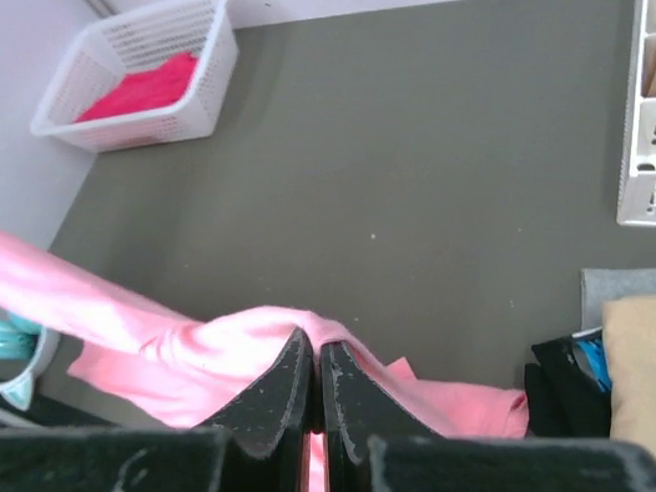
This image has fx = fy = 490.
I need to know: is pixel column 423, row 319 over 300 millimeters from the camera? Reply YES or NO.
YES
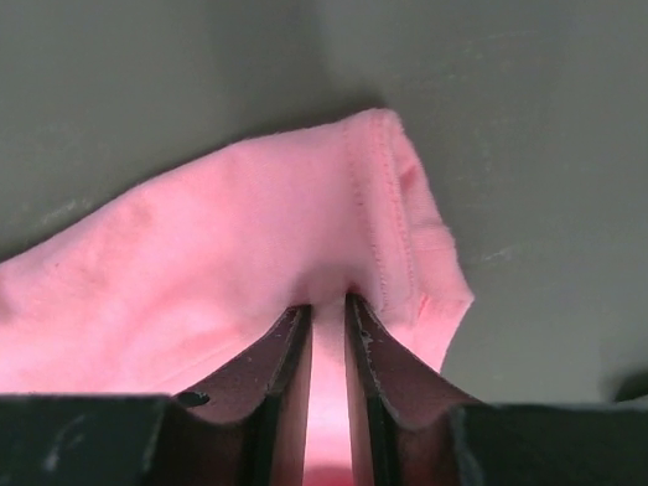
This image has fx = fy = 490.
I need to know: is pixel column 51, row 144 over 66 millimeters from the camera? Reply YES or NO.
YES
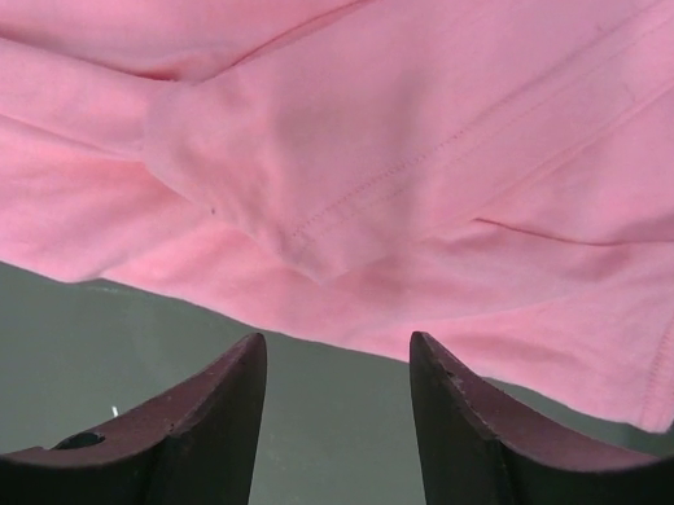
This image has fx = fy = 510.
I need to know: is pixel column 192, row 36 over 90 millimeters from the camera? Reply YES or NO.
YES
